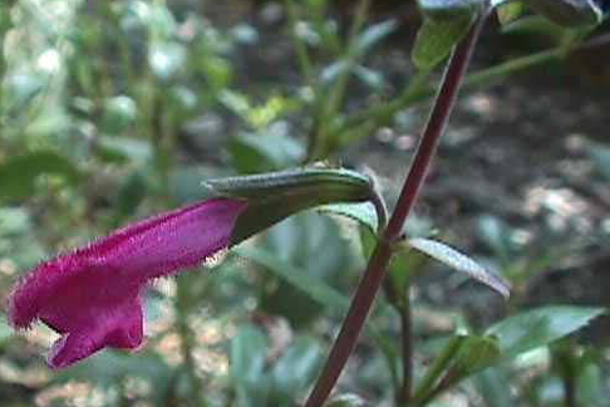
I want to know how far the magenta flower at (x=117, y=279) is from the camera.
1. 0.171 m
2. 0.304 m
1.
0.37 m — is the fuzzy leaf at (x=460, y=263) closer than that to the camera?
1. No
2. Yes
2.
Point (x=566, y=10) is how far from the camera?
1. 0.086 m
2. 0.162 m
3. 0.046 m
2.
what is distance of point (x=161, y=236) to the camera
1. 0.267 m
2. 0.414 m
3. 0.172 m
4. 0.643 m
3.
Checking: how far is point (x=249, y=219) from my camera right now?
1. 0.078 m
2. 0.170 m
2.
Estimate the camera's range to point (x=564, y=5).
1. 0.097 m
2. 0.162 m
2.
